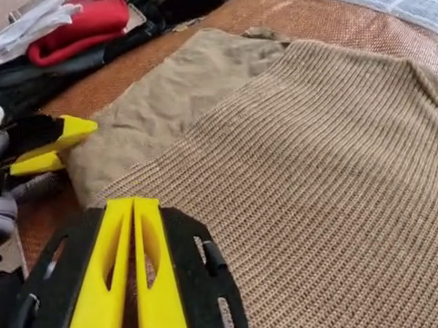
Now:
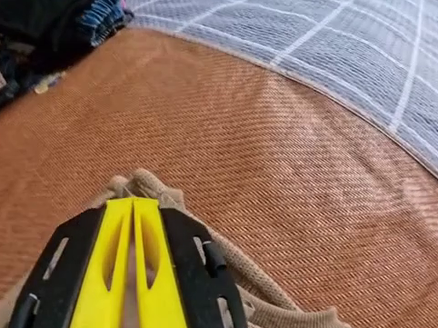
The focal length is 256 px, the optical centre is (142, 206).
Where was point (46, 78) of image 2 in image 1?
[182, 23]
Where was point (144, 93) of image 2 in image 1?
[290, 24]
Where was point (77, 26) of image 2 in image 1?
out of view
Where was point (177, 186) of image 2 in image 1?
[352, 73]
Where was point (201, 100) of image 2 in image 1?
[343, 28]
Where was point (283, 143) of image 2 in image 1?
[417, 56]
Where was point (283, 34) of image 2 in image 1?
out of view
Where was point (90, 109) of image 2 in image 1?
[242, 35]
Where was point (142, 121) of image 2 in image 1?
[298, 39]
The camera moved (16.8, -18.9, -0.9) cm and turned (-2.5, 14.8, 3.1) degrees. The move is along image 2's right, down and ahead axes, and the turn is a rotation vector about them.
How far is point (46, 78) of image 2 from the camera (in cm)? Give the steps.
In image 1: (182, 23)
Lens distortion: too large to triangulate
Depth by eye ≈ 56.2 cm
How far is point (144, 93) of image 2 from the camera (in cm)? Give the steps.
In image 1: (290, 24)
Lens distortion: too large to triangulate
Depth by eye ≈ 44.0 cm
